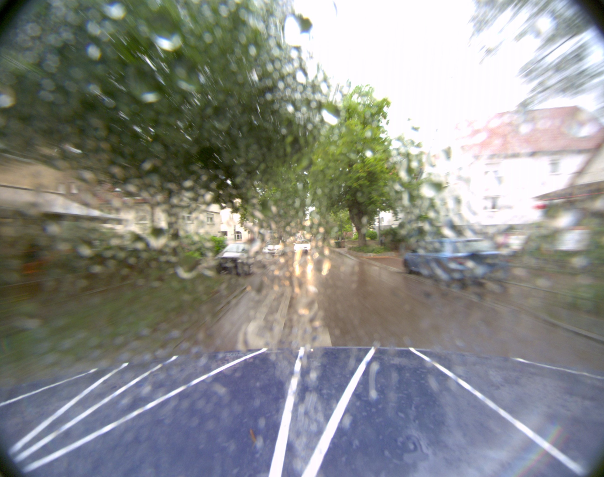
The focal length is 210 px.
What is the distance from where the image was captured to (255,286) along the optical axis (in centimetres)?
768

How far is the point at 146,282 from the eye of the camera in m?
8.01

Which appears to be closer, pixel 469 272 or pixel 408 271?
pixel 469 272

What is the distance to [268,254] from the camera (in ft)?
59.3

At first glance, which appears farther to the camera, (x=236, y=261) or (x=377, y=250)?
(x=377, y=250)

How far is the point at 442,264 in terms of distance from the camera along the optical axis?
252 inches

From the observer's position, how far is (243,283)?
805 cm

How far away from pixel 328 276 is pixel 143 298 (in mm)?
6411

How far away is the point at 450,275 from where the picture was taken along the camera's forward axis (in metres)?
6.15

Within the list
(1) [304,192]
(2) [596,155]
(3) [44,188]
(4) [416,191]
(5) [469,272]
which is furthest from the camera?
(1) [304,192]

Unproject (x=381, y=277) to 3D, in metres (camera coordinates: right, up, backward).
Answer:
(3.24, -1.51, -8.79)

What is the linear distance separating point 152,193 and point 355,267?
9.73m

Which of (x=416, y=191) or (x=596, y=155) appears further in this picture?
(x=416, y=191)

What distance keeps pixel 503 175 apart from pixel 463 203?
3.05 m

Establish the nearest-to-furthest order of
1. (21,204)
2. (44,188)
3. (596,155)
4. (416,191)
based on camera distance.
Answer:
1. (21,204)
2. (44,188)
3. (596,155)
4. (416,191)

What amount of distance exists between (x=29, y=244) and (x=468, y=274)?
16.1 m

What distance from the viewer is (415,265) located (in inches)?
321

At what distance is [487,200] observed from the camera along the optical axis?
19.8m

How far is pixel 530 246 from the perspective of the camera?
8801 mm

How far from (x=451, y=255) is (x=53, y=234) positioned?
1505cm

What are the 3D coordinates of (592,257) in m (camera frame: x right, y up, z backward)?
(9.00, -0.52, -6.61)

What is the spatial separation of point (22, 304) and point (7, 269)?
155 inches

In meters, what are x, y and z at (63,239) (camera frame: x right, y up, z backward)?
(-10.50, 0.05, -9.28)
